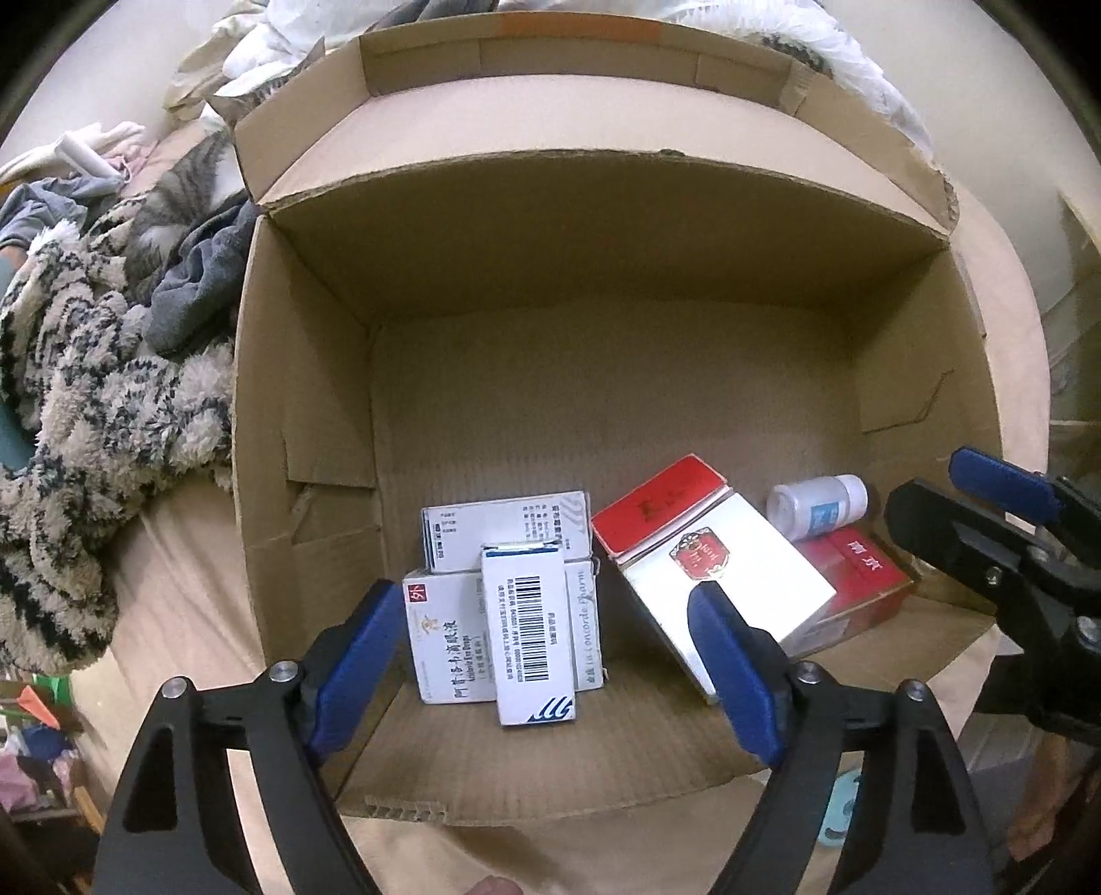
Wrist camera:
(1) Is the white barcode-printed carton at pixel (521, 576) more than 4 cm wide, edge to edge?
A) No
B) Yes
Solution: A
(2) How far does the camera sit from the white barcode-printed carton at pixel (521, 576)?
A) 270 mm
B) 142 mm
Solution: B
